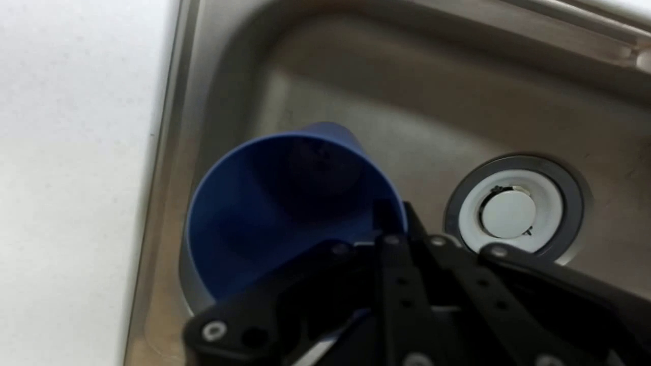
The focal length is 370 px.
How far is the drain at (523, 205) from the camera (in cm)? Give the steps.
Real size: about 18.8 cm
Opposite edges: (451, 198), (583, 211)
Size in pixels = sqrt((583 - 451)^2 + (211 - 198)^2) = 133 px
Depth = focal length * real size / size in pixels = 370 * 18.8 / 133 = 52.3 cm
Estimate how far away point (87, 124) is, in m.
0.285
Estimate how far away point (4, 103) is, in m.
0.283
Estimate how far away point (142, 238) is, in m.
0.323
